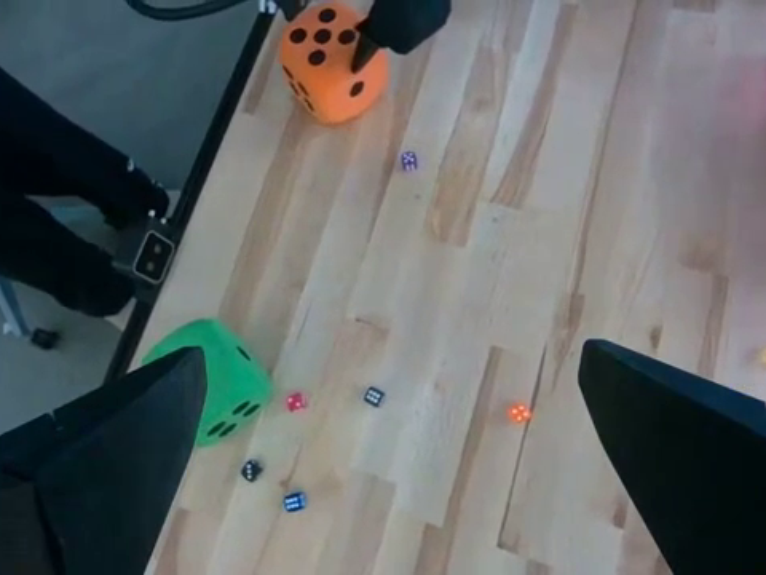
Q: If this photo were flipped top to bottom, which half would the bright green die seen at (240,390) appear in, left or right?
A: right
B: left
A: B
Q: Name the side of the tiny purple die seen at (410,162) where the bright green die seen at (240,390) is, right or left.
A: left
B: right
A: A
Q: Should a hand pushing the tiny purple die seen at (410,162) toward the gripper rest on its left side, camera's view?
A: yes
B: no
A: B
